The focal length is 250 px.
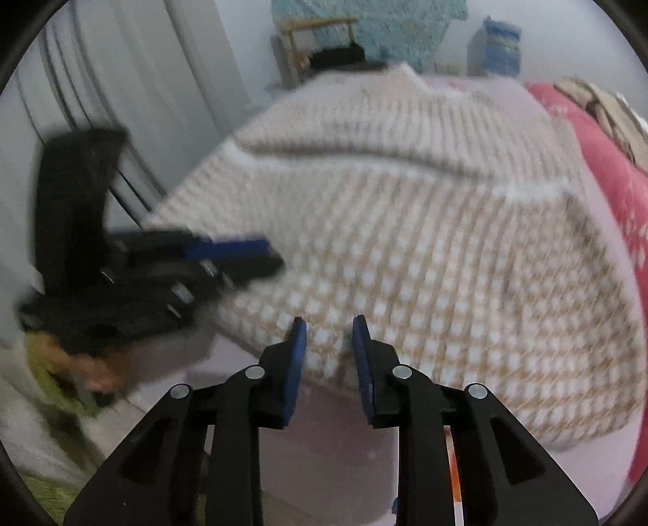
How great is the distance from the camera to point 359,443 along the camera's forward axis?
10.4cm

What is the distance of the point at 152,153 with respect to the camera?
0.993 metres

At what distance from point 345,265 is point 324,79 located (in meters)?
0.644

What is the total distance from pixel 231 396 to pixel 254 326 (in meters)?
0.075

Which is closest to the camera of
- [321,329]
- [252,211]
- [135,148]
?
[321,329]

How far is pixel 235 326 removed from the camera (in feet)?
0.469

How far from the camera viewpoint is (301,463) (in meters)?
0.108

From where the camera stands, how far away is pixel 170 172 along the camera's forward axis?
1.134 meters

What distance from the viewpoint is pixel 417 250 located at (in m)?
0.141

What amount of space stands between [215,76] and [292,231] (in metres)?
1.664

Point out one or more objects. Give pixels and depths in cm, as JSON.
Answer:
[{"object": "sweater", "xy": [425, 227], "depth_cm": 15.1}]

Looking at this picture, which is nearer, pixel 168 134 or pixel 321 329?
pixel 321 329

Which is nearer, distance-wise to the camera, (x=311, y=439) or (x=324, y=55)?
(x=311, y=439)

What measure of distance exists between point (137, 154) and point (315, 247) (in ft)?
4.471

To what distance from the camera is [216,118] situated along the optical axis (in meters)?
1.322

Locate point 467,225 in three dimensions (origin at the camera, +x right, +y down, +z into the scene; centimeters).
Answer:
(9.2, -2.7, 14.8)

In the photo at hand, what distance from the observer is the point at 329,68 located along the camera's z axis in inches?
37.48

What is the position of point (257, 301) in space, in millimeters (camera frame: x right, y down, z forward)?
(-44, 22, 147)
